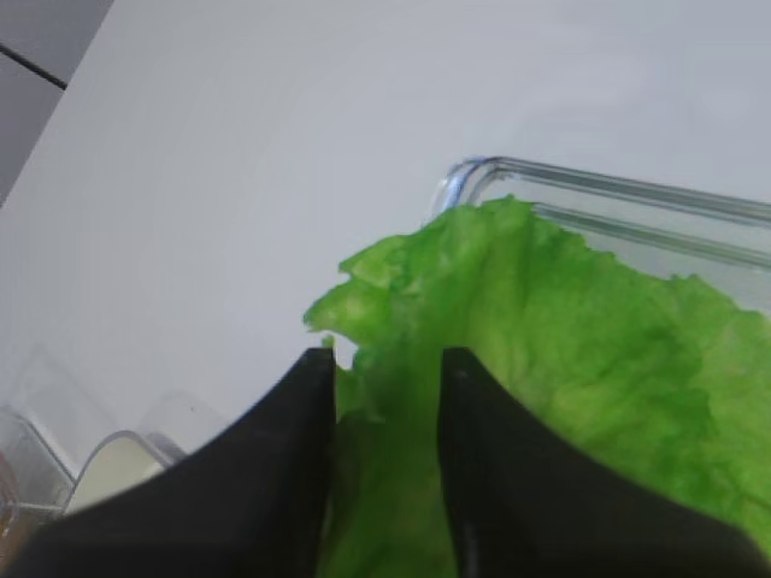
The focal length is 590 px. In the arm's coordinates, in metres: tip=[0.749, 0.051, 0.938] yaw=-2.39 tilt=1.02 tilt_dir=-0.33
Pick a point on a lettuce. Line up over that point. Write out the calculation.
Lettuce: at (566, 363)
Going straight down, the gripper lands at: (386, 391)
Error right in the image ≈ 0.024 m
Error up in the image ≈ 0.013 m
Image right, in the arm's axes = (cos(yaw), sin(yaw)) = (cos(-2.39), sin(-2.39)) = (-0.731, -0.683)
Image up, in the arm's axes = (-sin(yaw), cos(yaw)) = (0.683, -0.731)
Move = error right · image right + error up · image up = 0.024 · (-0.731, -0.683) + 0.013 · (0.683, -0.731) = (-0.009, -0.026) m
Goal = tip + move = (0.749, 0.051) + (-0.009, -0.026) = (0.740, 0.025) m
Length of the move = √((-0.009)² + (-0.026)²) = 0.028 m
Lined up before moving (within 0.02 m)? 0.028 ≥ 0.02, so no
